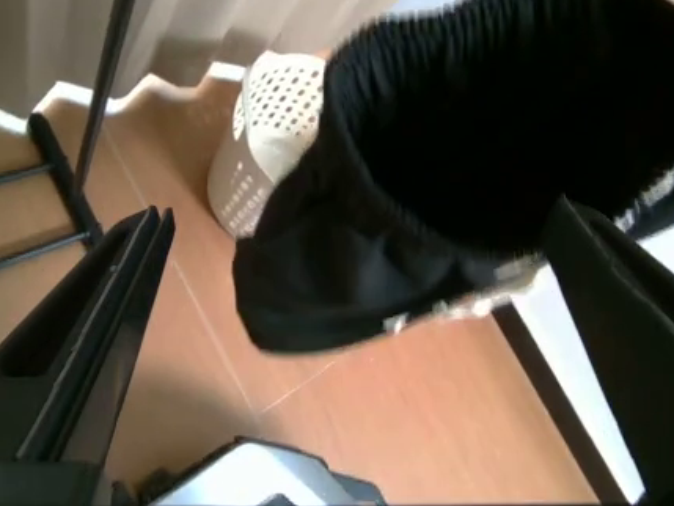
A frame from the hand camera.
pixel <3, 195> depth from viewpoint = 97.0 cm
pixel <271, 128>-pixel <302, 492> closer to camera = pixel <302, 492>
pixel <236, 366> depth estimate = 110.9 cm
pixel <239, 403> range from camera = 108.6 cm
